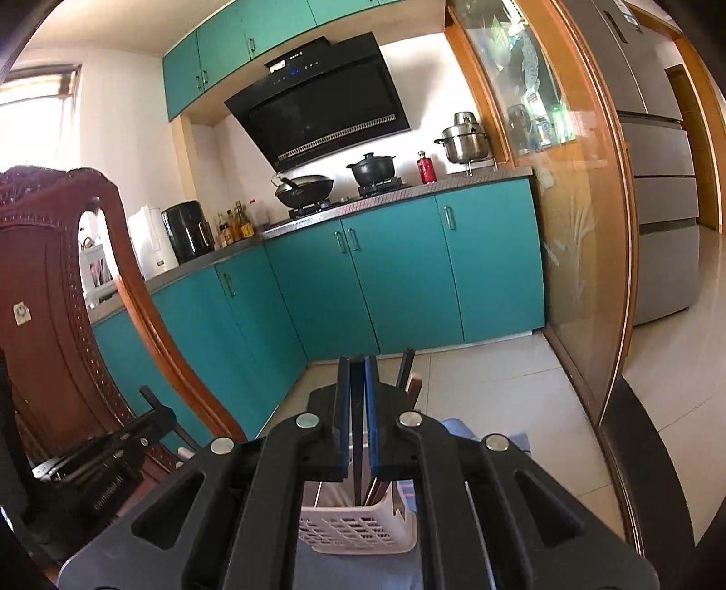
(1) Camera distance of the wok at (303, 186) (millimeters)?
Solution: 1303 millimeters, roughly.
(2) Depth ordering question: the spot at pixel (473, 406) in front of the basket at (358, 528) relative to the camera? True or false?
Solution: false
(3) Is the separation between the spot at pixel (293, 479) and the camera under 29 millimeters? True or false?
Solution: false
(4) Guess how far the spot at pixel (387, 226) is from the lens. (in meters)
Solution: Depth: 1.162 meters.
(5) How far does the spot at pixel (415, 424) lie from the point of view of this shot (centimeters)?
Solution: That's 7.6 centimeters.
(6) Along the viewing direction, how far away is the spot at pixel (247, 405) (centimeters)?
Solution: About 103.1 centimeters.
